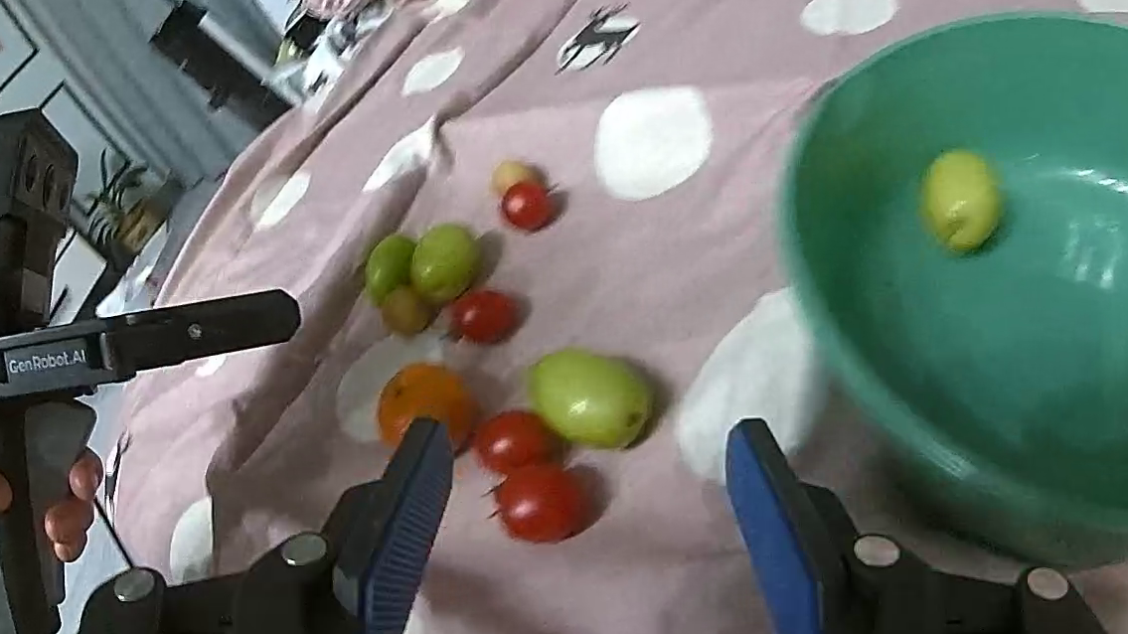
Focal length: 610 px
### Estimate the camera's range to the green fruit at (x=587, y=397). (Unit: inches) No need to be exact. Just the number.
9

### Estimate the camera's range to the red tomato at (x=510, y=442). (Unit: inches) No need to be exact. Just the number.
9

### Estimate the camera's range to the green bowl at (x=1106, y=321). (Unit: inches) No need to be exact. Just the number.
7

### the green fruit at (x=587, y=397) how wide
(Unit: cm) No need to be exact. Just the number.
3

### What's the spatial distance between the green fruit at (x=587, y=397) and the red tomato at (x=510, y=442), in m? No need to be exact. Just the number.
0.04

